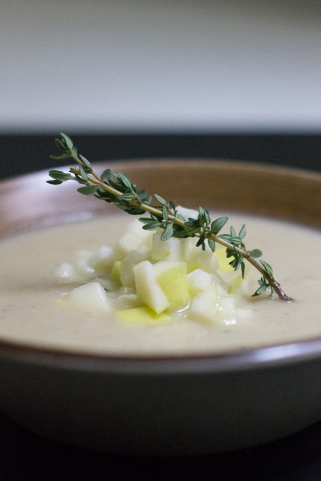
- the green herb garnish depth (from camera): 0.212 m.
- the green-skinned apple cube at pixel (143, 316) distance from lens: 0.213 m.
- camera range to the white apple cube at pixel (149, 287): 0.212 m.
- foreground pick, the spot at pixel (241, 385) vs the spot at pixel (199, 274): The spot at pixel (241, 385).
